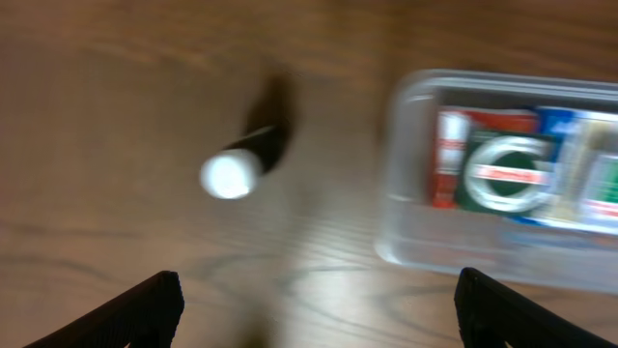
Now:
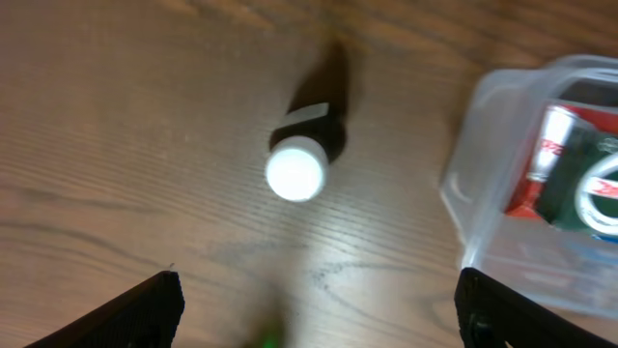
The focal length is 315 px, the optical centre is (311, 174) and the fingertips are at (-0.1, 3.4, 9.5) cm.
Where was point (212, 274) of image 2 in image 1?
[190, 290]
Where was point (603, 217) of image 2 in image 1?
[500, 197]
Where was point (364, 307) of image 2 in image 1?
[329, 310]
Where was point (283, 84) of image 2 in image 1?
[234, 115]
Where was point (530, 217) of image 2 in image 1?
[450, 207]
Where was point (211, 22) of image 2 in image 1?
[173, 69]
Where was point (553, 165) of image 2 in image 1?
[459, 160]
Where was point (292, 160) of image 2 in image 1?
[223, 167]
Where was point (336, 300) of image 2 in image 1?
[303, 305]
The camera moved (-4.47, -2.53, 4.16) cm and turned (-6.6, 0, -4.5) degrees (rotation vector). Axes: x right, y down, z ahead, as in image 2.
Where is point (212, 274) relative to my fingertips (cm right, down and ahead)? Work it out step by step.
Same point in image 1: (190, 290)
Lens distortion: small
Without the rotation = (190, 290) rotated by (6.6, 0, 4.5) degrees = (187, 241)
Disparity in y = 241 - 274 = -33 px
Pixels from centre = 241 - 174 = 67 px
Depth = (focal length × move down - pixels from centre × move ahead) / disparity = (315 × (-2.53) - 67 × 4.16) / (-33) = (-796.95 - 278.72) / (-33) = -1075.67 / (-33) = 32.6 cm
Right of the camera = (x - centre x) × depth / focal length = (212 - 311) × 32.6 / 315 = -10.2 cm
Down from the camera = (y - centre y) × depth / focal length = (274 - 174) × 32.6 / 315 = 10.3 cm
From the fingertips = (right, down, depth) - fingertips = (-10.2, 10.3, 32.6) - (-0.1, 3.4, 9.5) = (-10.1, 6.9, 23.1) cm
Between the fingers? no
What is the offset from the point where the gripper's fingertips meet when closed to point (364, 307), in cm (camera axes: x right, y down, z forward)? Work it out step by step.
Same point in image 1: (329, 310)
Lens distortion: small
Without the rotation = (329, 310) rotated by (6.6, 0, 4.5) degrees = (319, 270)
Disparity in x = 319 - 364 = -45 px
Pixels from centre = 319 - 311 = 8 px
Depth = (focal length × move right - pixels from centre × move ahead) / disparity = (315 × (-4.47) - 8 × 4.16) / (-45) = (-1408.05 - 33.28) / (-45) = -1441.33 / (-45) = 32.0 cm
Right of the camera = (x - centre x) × depth / focal length = (364 - 311) × 32.0 / 315 = 5.4 cm
Down from the camera = (y - centre y) × depth / focal length = (307 - 174) × 32.0 / 315 = 13.5 cm
From the fingertips = (right, down, depth) - fingertips = (5.4, 13.5, 32.0) - (-0.1, 3.4, 9.5) = (5.5, 10.1, 22.5) cm
Between the fingers? no
